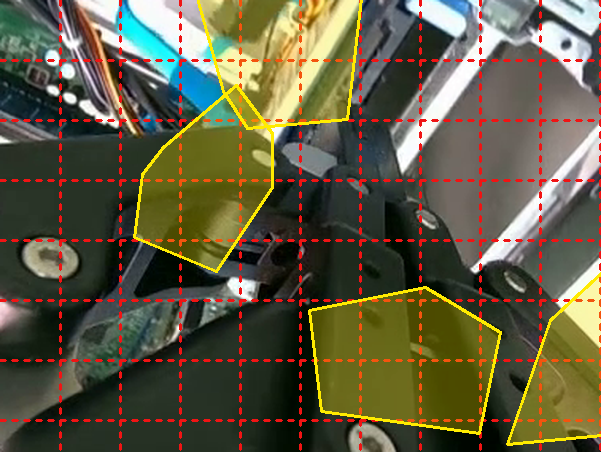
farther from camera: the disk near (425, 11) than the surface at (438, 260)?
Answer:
yes
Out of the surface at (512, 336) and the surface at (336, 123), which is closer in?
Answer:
surface at (512, 336)
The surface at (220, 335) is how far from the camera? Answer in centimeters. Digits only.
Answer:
8.1
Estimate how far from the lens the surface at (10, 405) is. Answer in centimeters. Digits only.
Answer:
6.8
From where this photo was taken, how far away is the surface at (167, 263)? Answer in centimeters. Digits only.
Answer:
11.1
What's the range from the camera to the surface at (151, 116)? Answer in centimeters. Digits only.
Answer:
28.1
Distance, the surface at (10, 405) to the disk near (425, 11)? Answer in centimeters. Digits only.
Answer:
13.8
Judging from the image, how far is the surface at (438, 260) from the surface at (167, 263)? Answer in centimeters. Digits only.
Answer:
4.9
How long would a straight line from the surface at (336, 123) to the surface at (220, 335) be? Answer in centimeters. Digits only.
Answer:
8.2
